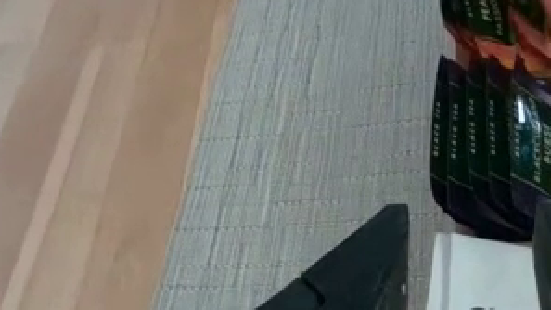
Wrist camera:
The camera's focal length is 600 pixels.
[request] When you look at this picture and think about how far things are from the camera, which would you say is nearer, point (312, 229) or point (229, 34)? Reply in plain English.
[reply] Comparing point (312, 229) with point (229, 34), the nearer to the camera is point (312, 229).
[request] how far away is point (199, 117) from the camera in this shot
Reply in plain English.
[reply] The depth at point (199, 117) is 37 centimeters.
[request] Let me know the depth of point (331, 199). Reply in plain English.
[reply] Point (331, 199) lies at roughly 30 centimeters from the camera.
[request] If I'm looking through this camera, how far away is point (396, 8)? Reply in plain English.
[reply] Along the camera's viewing axis, point (396, 8) is 36 centimeters out.
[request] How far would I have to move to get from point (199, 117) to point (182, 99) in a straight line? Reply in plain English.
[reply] The actual distance between point (199, 117) and point (182, 99) is close to 2 centimeters.
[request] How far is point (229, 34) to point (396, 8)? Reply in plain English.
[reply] The real-world distance between point (229, 34) and point (396, 8) is approximately 11 centimeters.
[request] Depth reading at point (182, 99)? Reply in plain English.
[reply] In this image, the depth of point (182, 99) is roughly 38 centimeters.
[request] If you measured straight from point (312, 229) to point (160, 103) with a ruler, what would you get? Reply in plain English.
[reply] The 3D distance between point (312, 229) and point (160, 103) comes to 14 centimeters.
